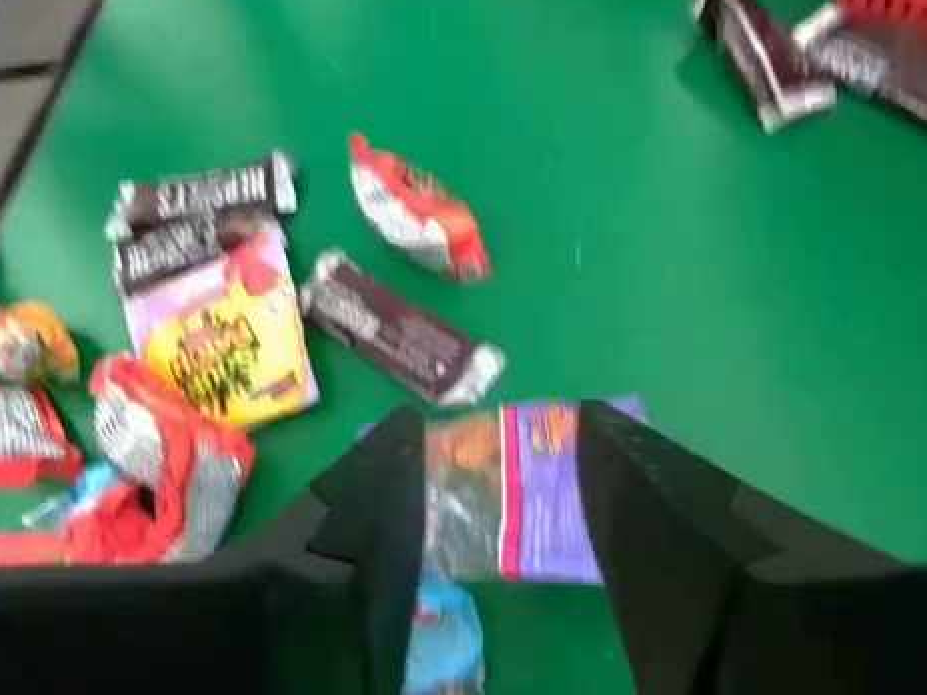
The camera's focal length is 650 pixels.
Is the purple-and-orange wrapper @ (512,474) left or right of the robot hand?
right
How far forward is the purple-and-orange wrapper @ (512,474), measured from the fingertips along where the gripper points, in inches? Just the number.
2.5
